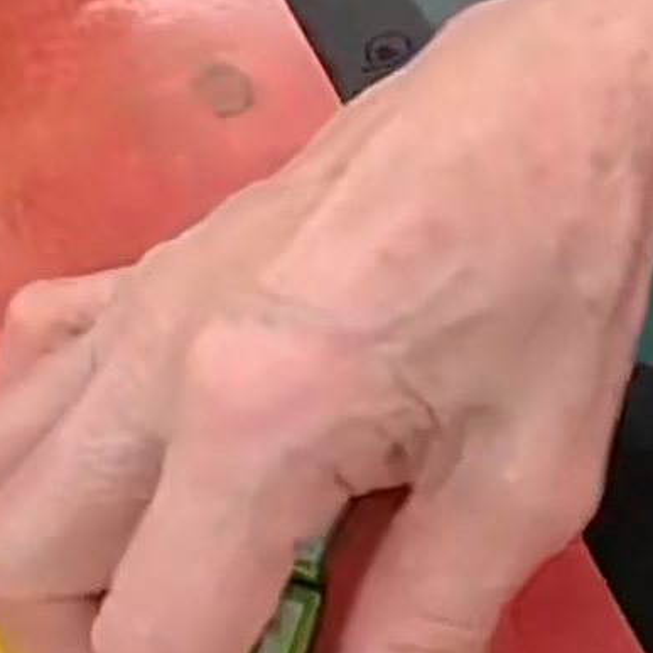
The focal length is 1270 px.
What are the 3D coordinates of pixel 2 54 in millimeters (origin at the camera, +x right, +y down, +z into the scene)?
(-83, -70, 320)

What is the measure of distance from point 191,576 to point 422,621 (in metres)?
0.039

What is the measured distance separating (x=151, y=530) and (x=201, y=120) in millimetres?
144

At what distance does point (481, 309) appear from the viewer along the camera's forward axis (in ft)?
0.592

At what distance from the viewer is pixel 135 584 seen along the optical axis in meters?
0.181

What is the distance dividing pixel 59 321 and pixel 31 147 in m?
0.088

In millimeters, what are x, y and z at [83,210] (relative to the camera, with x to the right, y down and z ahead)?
(-56, -27, 289)

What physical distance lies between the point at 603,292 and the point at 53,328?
9.7cm

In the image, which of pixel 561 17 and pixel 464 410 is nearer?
pixel 464 410

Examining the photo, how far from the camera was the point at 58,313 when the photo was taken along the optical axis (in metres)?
0.226

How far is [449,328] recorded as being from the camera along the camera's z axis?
178mm

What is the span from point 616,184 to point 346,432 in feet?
0.189

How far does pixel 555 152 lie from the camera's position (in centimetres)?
19.0

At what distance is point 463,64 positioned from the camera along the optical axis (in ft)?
0.680

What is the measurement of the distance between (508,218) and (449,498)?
4.3 cm

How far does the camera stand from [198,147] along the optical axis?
29.7 centimetres

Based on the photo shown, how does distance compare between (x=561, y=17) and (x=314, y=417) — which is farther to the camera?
(x=561, y=17)

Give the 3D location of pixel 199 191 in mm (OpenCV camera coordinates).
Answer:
(-29, -31, 290)

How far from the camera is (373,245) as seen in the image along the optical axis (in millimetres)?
182

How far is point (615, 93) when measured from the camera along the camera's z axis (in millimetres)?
197

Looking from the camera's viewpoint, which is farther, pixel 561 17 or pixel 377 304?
pixel 561 17
